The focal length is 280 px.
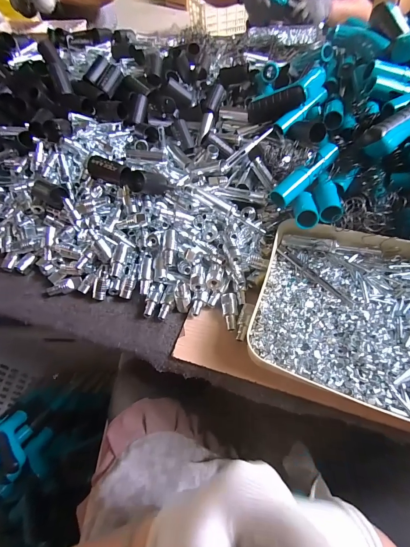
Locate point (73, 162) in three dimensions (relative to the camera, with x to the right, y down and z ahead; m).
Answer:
(-0.241, -0.203, 0.510)

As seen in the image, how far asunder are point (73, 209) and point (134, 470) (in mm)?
409

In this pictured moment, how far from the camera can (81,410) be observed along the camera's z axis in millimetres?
765

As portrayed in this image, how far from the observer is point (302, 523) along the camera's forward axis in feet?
0.438

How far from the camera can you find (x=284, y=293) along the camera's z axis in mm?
361

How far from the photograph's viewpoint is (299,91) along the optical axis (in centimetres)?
47.3

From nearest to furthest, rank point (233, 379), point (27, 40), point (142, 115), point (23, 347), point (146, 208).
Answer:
point (233, 379), point (146, 208), point (142, 115), point (27, 40), point (23, 347)

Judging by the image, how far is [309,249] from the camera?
416mm

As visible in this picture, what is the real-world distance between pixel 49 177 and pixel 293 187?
0.412 meters

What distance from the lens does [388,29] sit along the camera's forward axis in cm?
50.1

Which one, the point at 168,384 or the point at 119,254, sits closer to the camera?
the point at 119,254

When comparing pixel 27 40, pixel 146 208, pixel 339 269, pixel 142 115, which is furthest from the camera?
pixel 27 40

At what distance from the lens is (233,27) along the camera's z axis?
1.028 meters

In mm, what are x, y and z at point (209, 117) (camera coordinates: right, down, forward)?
(9, -319, 571)

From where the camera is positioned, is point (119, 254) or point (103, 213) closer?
point (119, 254)

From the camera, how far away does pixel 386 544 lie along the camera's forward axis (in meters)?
0.239

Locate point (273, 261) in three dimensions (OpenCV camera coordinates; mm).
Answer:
(102, -18, 419)

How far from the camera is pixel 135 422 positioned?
17.89 inches

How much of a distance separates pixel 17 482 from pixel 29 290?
0.516 meters

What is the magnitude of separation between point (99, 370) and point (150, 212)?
0.658 meters

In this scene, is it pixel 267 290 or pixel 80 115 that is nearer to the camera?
pixel 267 290

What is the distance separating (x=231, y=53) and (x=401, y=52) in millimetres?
588

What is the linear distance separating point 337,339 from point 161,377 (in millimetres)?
315
